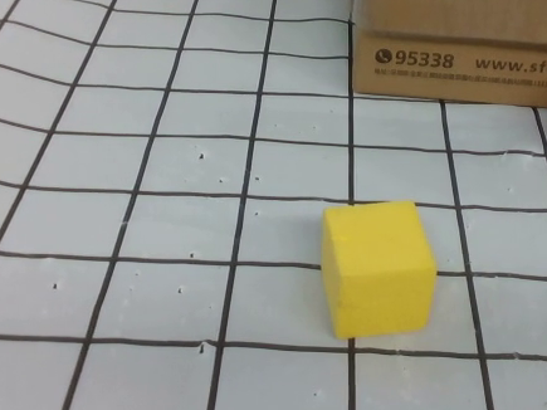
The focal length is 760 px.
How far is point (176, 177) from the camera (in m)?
0.368
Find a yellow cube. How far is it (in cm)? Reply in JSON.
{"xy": [376, 267], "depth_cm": 27.9}
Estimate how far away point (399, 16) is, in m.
0.382
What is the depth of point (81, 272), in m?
0.320
